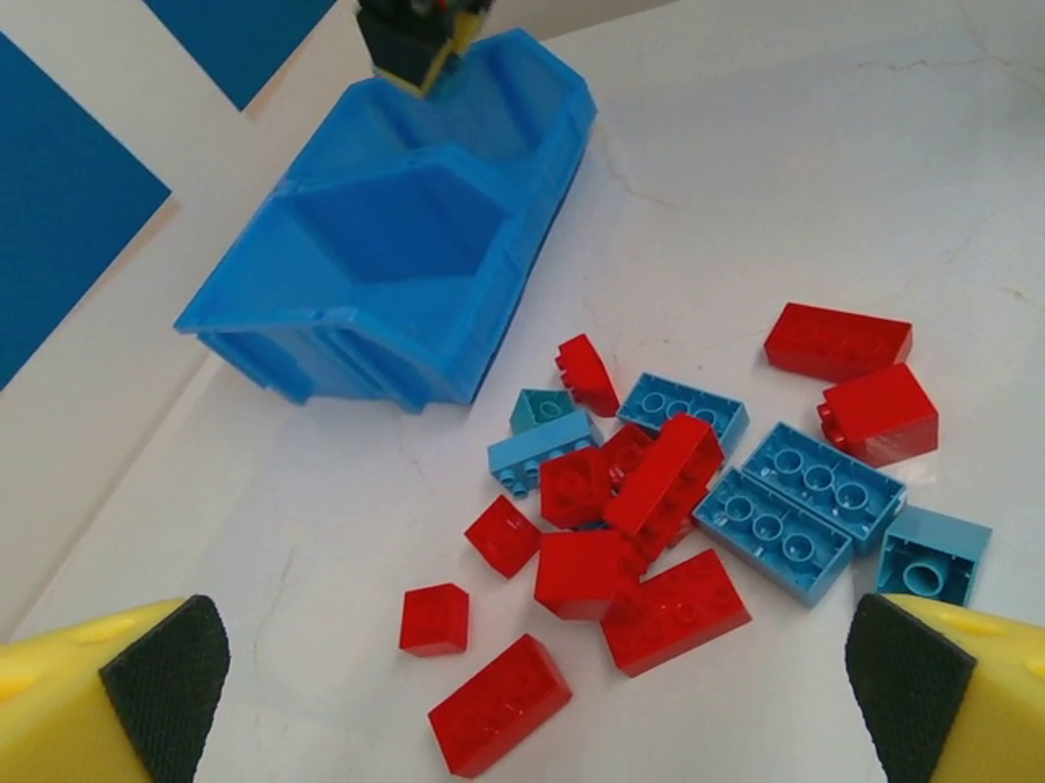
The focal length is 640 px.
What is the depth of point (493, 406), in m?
0.444
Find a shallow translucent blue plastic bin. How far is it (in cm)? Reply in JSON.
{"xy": [371, 284], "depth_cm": 60.4}
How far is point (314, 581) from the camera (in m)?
0.429
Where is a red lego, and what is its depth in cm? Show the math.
Pixel: (879, 416)
Opposite edges: (864, 375), (893, 462)
Apparent span = √((893 − 864)² + (462 − 375)²) = 92 px
Actual span ≈ 4.2 cm
Distance from the camera = focal length × actual span / apparent span = 640 × 4.2 / 92 = 29.2 cm
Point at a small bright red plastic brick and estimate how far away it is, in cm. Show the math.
Pixel: (433, 628)
Opposite edges: (434, 586), (434, 654)
Apparent span = 654 − 586 = 68 px
Actual span ≈ 3.5 cm
Distance from the camera = focal length × actual span / apparent span = 640 × 3.5 / 68 = 32.9 cm
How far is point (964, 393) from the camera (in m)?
0.306
